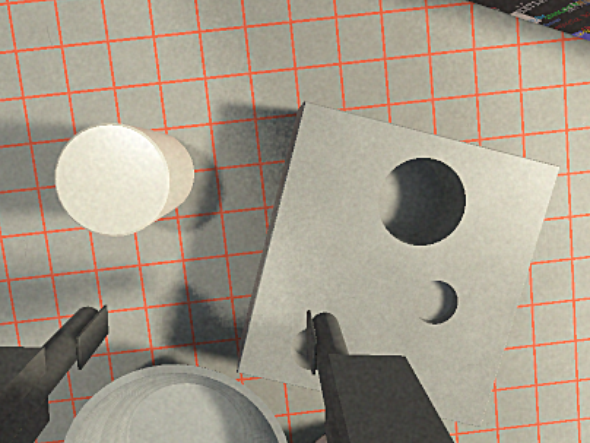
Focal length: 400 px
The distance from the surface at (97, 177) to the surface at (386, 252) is 4.6 in.
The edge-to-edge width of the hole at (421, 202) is 1.5 in.
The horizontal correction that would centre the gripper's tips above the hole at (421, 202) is 3.7 in.
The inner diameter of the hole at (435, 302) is 0.8 in.
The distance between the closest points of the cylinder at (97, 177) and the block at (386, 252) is 1.6 in.
